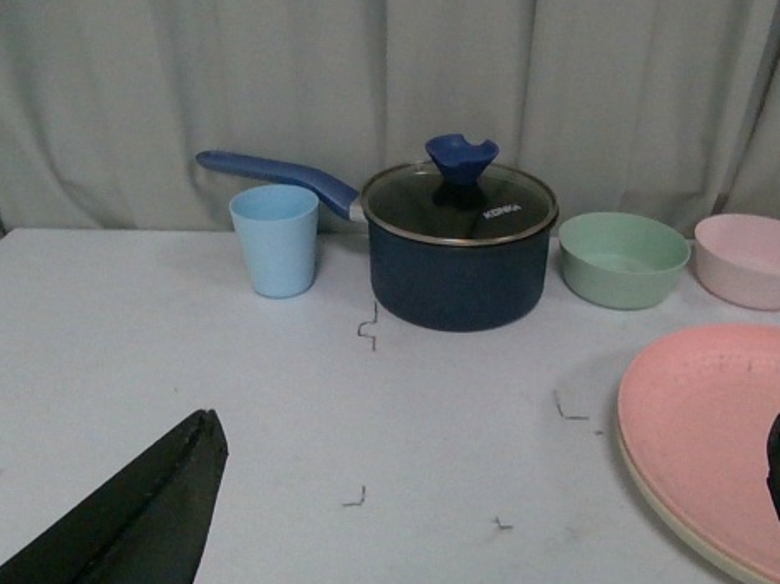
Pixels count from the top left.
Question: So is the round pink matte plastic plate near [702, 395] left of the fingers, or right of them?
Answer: right

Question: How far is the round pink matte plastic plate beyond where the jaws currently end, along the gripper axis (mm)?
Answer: about 296 mm

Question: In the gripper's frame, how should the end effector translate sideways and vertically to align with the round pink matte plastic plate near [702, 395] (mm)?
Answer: right 195 mm; down 247 mm

